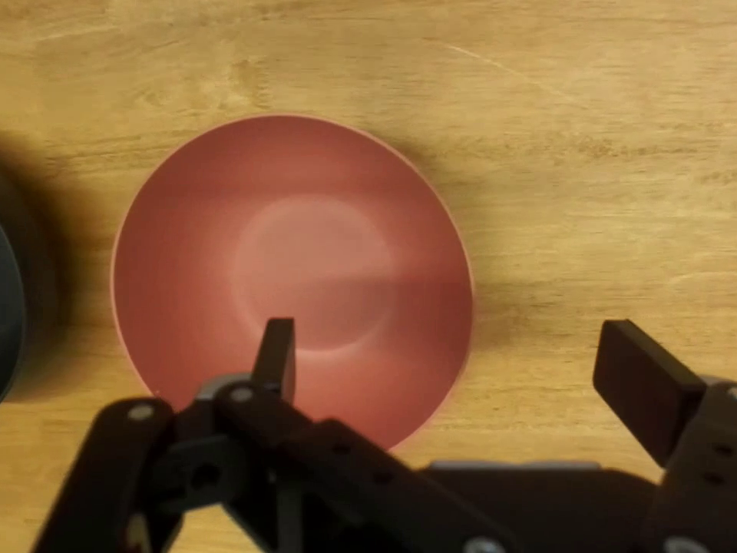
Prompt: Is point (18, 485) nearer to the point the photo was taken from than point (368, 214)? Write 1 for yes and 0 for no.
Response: 0

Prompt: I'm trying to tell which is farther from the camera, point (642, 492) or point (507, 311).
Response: point (507, 311)

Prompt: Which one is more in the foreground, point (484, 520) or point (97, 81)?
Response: point (484, 520)

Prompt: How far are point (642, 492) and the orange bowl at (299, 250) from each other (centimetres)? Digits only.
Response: 24.2

